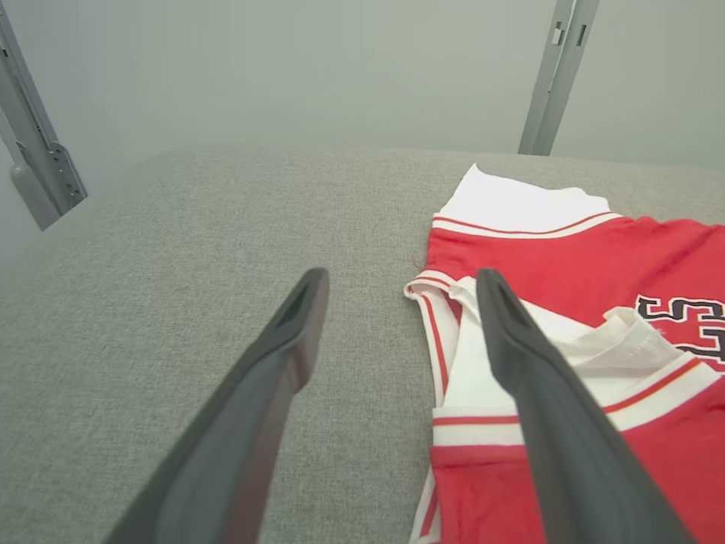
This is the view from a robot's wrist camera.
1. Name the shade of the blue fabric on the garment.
The fabric isn't blue; it's red and white.
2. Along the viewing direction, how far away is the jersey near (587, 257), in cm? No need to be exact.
roughly 26 cm
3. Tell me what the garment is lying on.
A grey, fabric-like surface
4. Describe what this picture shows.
Two dark gripper fingers reach over a rumpled red and white jersey with dark, white-edged lettering, on a grey surface in front of a pale wall.
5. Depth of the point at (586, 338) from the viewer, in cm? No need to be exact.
roughly 20 cm
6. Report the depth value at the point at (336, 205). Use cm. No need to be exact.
roughly 33 cm
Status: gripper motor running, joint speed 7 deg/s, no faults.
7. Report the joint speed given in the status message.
7 deg/s
